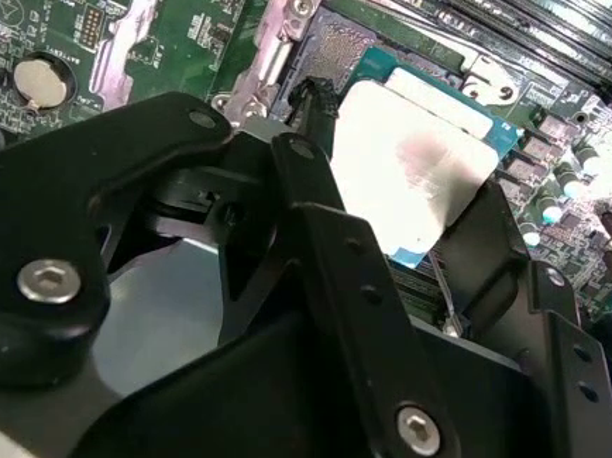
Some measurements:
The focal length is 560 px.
how much farther the point at (416, 171) is than the point at (261, 257) - 0.035 m.
range the point at (368, 175) to the point at (408, 143) - 0.014 m.
viewer distance to the point at (368, 175) - 0.151 m.
shallower of the point at (549, 416) and the point at (408, 143) - The point at (549, 416).
Euclidean the point at (549, 416)–the point at (310, 455) - 0.037 m.
the point at (171, 415) z-depth - 0.063 m.
the point at (310, 455) distance to camera - 0.065 m.
